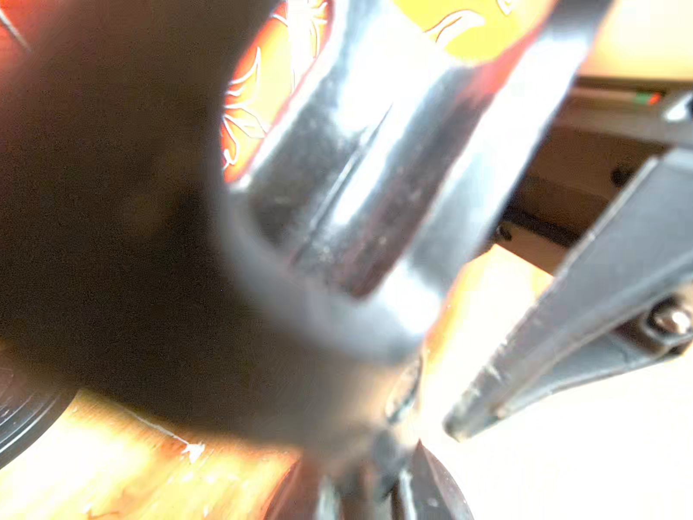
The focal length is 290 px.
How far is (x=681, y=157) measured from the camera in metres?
0.061

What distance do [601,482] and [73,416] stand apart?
1.177ft

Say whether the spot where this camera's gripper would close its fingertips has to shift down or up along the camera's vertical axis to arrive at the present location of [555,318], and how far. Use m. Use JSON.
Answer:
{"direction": "up", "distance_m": 0.035}

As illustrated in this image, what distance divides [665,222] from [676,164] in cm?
1.4

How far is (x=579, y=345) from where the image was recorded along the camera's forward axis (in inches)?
2.63

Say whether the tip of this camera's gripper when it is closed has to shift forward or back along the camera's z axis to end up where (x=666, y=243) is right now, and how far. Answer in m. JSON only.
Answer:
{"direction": "back", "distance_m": 0.039}

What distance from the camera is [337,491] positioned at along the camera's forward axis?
0.062 metres

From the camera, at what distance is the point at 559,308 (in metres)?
0.067

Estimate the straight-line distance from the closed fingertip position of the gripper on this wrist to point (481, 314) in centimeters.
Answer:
21.2

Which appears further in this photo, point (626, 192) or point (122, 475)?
point (122, 475)

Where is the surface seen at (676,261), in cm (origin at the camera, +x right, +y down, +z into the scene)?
(6.8, 0.0, 5.6)

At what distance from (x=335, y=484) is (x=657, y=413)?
253mm

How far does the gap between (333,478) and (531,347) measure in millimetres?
54

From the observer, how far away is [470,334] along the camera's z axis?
0.253m

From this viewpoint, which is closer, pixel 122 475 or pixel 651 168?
pixel 651 168

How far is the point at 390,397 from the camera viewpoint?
7.0cm

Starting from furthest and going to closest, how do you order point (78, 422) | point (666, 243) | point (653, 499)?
point (78, 422) → point (653, 499) → point (666, 243)

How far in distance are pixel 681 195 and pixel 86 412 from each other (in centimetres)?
34.3

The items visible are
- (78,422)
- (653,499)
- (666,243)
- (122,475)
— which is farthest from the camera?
(78,422)

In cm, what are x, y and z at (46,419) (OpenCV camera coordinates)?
(-21.6, 10.8, 22.9)

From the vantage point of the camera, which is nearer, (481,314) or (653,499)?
(653,499)

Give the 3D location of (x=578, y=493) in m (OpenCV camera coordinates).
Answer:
(0.133, 0.125, 0.162)

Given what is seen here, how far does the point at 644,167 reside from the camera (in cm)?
6.5

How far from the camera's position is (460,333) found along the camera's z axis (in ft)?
0.836

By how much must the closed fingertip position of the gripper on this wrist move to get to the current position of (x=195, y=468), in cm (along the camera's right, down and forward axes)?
(-10.1, 7.6, 9.9)

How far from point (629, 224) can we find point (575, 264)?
14mm

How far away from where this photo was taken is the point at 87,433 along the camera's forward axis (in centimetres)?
22.2
